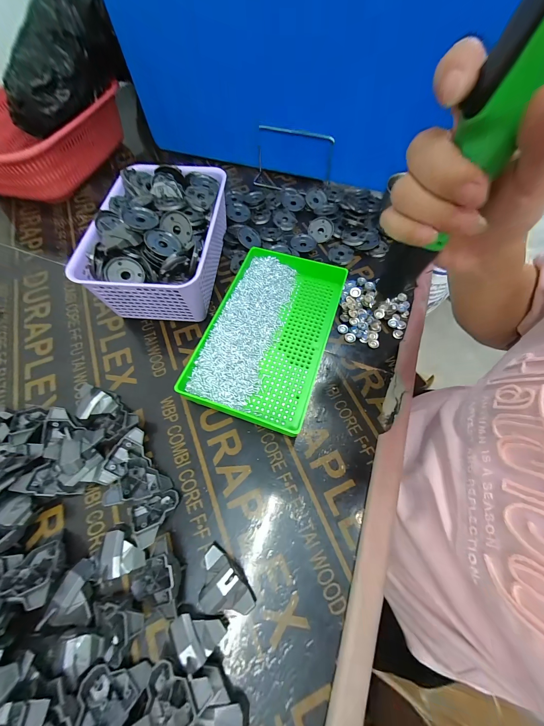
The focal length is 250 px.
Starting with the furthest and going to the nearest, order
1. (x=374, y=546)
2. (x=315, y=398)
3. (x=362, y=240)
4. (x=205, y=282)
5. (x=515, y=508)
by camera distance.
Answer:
(x=362, y=240), (x=205, y=282), (x=315, y=398), (x=374, y=546), (x=515, y=508)

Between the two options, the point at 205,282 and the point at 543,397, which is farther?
the point at 205,282

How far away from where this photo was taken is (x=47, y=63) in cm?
40.9

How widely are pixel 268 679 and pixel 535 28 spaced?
434 mm

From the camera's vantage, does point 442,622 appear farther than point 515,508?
Yes

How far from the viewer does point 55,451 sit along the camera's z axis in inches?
10.76

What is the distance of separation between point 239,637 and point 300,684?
0.060 m

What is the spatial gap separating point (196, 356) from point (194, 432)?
0.301 ft

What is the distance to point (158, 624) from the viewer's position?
8.85 inches

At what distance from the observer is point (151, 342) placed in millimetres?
352

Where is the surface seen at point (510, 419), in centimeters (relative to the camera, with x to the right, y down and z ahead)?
(19.3, 4.6, 20.2)

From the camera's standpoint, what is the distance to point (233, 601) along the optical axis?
225 millimetres

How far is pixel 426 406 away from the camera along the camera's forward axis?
0.372 metres

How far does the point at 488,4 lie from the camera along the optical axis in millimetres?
350

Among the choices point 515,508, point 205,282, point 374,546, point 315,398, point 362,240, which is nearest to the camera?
point 515,508

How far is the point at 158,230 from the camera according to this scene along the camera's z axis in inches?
12.55

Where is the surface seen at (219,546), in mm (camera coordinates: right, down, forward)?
(-52, 182, 249)

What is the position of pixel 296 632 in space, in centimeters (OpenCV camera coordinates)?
(2.2, 23.9, 22.2)

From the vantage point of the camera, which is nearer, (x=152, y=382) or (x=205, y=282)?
(x=152, y=382)

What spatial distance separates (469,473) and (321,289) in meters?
0.277

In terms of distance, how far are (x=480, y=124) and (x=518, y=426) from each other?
203mm

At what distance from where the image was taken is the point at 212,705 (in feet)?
0.646

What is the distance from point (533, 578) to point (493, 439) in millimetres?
95
